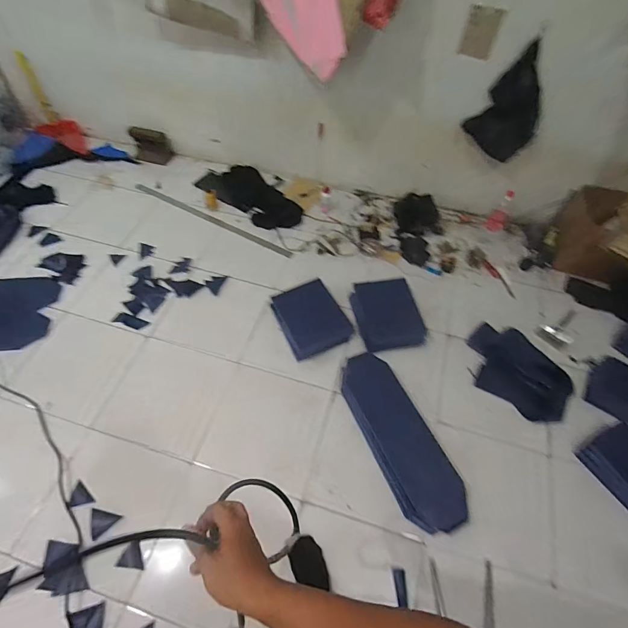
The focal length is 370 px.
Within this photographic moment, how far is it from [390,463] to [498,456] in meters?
0.407

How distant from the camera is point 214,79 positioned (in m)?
1.756

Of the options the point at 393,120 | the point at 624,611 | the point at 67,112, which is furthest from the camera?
the point at 67,112

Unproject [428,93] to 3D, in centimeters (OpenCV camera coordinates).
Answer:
(47.8, -91.8, 154.1)

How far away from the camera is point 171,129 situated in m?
2.021

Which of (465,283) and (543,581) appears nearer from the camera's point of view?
(543,581)

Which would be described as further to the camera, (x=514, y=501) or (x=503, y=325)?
(x=503, y=325)

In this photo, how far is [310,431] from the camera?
1334 millimetres

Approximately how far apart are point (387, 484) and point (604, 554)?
724 mm

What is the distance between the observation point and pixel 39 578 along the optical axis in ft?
3.535

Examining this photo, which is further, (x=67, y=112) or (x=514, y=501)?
(x=67, y=112)

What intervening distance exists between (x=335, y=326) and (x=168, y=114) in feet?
4.851

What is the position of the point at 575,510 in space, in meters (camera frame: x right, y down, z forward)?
(0.896, 0.673, 1.269)

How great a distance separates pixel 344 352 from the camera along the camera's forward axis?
1.545m

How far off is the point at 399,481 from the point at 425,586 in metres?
0.293

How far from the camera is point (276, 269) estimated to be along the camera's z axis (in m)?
1.727

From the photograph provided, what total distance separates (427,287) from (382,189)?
1.988 ft

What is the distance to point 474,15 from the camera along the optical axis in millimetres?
1264

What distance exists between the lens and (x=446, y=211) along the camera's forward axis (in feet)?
6.030

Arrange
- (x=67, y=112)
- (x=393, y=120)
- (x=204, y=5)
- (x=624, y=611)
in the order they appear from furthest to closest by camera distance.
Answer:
(x=67, y=112) → (x=393, y=120) → (x=204, y=5) → (x=624, y=611)

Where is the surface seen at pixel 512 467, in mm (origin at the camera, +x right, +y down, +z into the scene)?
(702, 544, 1307)

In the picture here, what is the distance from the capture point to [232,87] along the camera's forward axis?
1755mm

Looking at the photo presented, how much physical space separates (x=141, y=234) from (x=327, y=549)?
1573mm
